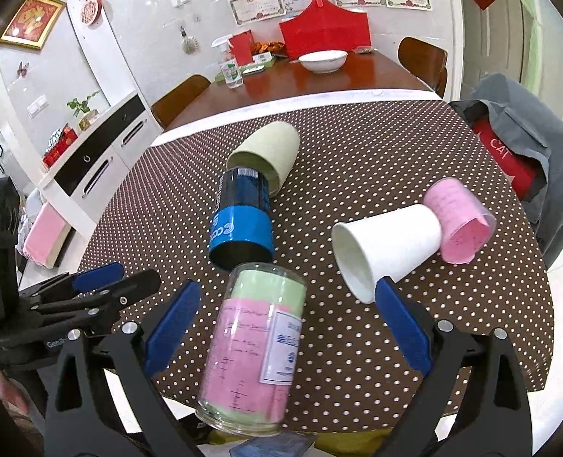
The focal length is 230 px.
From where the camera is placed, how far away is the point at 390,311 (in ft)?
0.30

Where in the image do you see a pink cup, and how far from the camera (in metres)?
(459, 222), 0.150 metres

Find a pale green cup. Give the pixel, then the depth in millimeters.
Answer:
(268,152), 253 millimeters

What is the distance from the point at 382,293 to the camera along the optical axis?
102 millimetres

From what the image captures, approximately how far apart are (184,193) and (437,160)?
16.15 inches

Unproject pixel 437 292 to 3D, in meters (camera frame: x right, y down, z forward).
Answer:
(0.148, 0.063, 0.172)

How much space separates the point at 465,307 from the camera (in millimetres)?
153

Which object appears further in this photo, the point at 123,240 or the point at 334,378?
the point at 123,240

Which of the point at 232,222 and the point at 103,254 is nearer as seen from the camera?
the point at 232,222

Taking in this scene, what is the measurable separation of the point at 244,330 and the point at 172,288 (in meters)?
0.16

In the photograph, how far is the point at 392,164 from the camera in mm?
281

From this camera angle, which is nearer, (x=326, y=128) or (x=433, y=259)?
(x=433, y=259)

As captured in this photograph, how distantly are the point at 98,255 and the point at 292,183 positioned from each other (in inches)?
15.67

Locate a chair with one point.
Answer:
[521,145]

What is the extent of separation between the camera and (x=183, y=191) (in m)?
0.37

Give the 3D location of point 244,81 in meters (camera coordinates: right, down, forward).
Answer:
(-0.150, -0.570, 0.740)

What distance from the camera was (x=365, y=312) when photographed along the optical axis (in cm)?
18.5

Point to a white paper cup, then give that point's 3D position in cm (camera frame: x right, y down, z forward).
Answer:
[385,247], at (7.6, 1.5, 15.2)

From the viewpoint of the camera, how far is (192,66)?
1042 mm

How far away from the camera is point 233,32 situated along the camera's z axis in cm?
86.8

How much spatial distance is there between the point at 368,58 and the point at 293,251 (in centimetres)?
86.7
